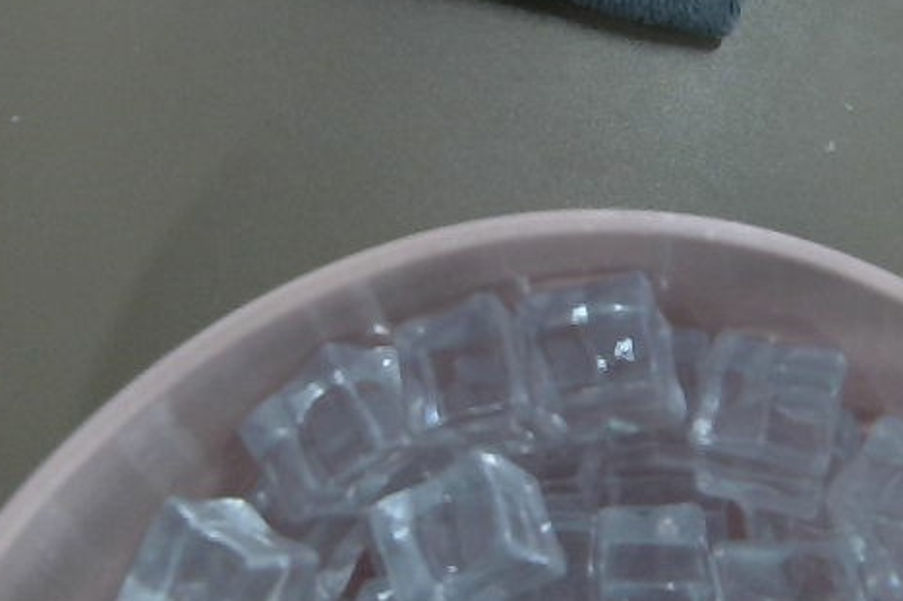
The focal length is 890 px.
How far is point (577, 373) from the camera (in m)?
0.151
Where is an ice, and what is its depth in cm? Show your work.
Pixel: (466, 542)
Opposite edges: (391, 581), (543, 499)
Apparent size = √((543 − 391)² + (581 − 499)²) = 173 px
Real size ≈ 2.9 cm
Distance from the camera = focal length × real size ÷ apparent size = 890 × 2.9 ÷ 173 = 14.9 cm
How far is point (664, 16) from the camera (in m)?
0.238
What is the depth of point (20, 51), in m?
0.222
